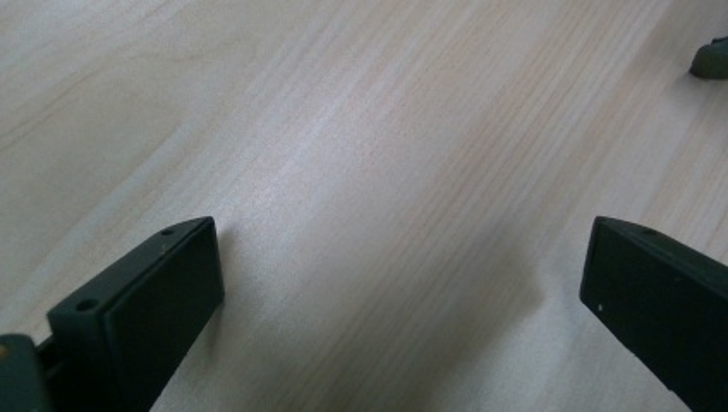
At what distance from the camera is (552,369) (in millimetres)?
101

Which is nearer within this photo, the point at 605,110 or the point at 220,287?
the point at 220,287

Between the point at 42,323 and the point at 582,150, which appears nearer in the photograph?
the point at 42,323

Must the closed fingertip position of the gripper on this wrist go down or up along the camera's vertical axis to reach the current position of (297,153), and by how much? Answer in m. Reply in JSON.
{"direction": "up", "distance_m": 0.022}

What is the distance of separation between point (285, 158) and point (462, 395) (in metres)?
0.080

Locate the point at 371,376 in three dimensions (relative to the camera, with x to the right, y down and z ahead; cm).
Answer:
(0.2, 4.4, 9.6)

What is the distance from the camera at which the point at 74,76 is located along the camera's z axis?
0.337 ft

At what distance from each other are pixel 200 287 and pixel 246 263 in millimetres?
22

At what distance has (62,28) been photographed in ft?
0.345

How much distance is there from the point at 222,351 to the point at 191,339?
22 millimetres

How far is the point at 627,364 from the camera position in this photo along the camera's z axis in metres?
0.104

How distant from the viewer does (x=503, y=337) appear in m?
0.102

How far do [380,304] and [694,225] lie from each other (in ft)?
0.336

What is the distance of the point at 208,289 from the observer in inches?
3.12

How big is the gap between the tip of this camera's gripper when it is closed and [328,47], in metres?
0.060

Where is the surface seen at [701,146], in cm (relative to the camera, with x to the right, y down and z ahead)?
(11.1, -2.0, 12.2)

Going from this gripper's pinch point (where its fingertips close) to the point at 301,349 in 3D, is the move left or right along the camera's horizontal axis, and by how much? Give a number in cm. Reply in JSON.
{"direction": "left", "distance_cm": 2.6}

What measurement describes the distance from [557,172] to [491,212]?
0.026m

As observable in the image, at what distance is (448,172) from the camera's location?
110 millimetres

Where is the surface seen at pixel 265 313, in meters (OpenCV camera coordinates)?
(-0.026, 0.028, 0.096)

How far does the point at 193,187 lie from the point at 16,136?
48mm

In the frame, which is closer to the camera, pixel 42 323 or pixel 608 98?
pixel 42 323

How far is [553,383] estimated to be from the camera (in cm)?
10.1

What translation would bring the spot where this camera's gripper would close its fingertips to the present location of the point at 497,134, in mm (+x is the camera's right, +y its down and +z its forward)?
(31, -29, 1)

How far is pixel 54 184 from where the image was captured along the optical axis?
96mm
